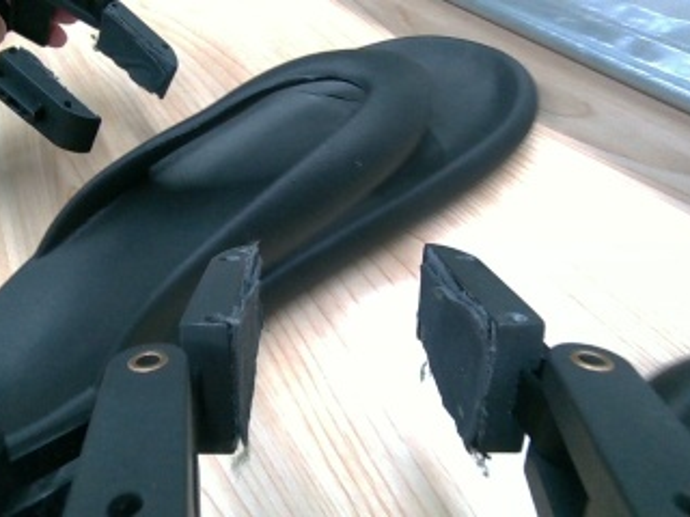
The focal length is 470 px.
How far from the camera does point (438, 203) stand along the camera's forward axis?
19.3cm

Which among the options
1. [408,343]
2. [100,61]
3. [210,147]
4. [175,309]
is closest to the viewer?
[175,309]

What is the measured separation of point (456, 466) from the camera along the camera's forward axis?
0.150 metres

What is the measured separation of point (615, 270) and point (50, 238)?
0.749 feet

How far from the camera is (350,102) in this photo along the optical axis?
0.557 feet

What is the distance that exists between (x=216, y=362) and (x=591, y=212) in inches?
6.59

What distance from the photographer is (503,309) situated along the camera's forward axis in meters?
0.077

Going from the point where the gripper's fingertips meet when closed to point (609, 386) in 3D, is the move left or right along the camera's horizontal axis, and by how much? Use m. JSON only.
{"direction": "right", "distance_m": 0.037}

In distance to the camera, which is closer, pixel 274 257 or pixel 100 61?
pixel 274 257

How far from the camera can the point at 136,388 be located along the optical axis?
0.205 ft

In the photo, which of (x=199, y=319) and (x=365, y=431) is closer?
(x=199, y=319)

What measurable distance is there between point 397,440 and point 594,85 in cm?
18.3

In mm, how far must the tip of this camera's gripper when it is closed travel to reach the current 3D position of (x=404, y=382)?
69

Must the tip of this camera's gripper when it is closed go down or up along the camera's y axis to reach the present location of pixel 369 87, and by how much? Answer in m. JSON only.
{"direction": "up", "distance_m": 0.067}

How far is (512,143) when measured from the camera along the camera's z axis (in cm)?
20.0

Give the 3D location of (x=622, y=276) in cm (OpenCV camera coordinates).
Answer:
(9.7, 0.6, 17.3)

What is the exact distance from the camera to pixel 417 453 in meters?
0.153

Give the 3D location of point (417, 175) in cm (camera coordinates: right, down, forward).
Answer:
(2.8, -3.2, 18.7)

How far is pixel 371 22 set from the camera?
287 millimetres

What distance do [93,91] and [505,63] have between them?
26.7cm

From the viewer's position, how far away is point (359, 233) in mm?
180

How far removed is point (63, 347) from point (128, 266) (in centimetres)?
3.9

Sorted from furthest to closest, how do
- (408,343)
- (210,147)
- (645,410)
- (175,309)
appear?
1. (210,147)
2. (408,343)
3. (175,309)
4. (645,410)

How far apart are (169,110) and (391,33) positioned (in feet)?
0.462

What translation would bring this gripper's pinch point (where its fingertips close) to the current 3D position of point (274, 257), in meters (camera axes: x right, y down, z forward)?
(-0.023, -0.007, 0.050)

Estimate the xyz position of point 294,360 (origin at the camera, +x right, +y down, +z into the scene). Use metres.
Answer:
(-0.020, 0.039, 0.178)

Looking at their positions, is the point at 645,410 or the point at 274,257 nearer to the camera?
the point at 645,410
